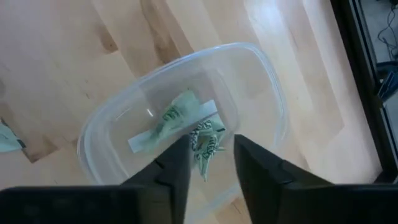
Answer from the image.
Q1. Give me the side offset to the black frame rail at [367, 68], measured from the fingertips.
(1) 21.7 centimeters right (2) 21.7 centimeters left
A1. (1) 21.7 centimeters right

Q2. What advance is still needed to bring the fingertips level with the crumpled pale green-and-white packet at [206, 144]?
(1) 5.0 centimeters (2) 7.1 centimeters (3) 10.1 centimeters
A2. (1) 5.0 centimeters

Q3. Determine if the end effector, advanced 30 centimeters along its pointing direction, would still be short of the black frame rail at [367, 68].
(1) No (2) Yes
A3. (1) No

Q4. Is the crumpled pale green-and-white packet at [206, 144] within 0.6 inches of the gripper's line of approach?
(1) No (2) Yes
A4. (1) No

